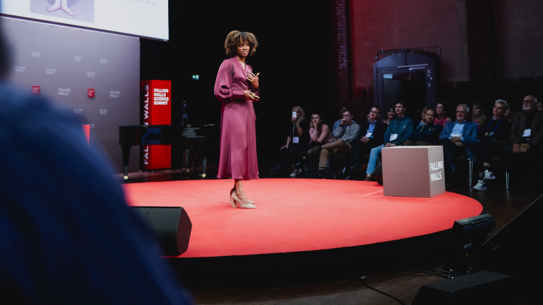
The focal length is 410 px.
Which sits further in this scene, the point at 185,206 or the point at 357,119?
the point at 357,119

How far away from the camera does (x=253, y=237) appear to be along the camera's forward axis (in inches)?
93.3

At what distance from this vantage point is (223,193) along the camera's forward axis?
451cm

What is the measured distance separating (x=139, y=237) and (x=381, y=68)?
9.19m

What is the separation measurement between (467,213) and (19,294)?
10.7 feet

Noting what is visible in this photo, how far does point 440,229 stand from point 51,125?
8.44 ft

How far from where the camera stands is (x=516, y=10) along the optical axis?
7812mm

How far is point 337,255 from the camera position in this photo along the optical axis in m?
2.07

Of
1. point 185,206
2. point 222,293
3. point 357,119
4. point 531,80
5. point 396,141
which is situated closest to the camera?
point 222,293

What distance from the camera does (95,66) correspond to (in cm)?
738

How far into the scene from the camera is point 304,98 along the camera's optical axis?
31.5 feet

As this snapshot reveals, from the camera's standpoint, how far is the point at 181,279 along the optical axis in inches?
77.9

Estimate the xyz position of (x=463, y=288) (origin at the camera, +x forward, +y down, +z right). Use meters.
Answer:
(1.07, 0.35, 0.50)

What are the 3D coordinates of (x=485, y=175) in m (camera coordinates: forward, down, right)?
(5.38, 0.30, 2.81)

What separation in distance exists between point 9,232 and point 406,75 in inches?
361

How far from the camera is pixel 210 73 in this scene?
9727 millimetres

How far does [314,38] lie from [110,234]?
9632 mm

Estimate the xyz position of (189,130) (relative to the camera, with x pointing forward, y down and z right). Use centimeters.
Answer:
(629, -34, -125)

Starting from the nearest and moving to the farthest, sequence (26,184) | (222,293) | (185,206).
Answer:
(26,184), (222,293), (185,206)

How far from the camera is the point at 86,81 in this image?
727 centimetres

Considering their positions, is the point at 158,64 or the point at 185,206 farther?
the point at 158,64

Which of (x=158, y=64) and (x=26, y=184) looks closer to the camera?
(x=26, y=184)
